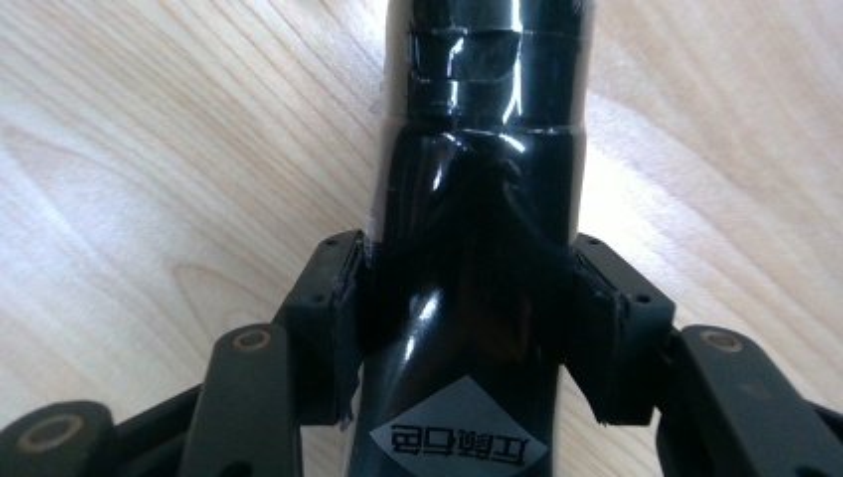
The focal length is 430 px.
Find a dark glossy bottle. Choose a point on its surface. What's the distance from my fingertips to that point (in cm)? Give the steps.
Where the fingertips would meet: pixel (454, 263), depth ≈ 11.2 cm
Dark glossy bottle: pixel (472, 223), depth ≈ 7.2 cm
Forward = object depth − fingertip depth = 7.2 − 11.2 = -4.0 cm
Right of the fingertips ≈ 0.0 cm
Down from the fingertips ≈ -0.9 cm
Straight-line distance = √(forward² + right² + down²) = √((-4.0)² + 0.0² + (-0.9)²) = 4.1 cm
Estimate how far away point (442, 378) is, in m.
0.074
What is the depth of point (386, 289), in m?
0.078
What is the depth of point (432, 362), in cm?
7.5
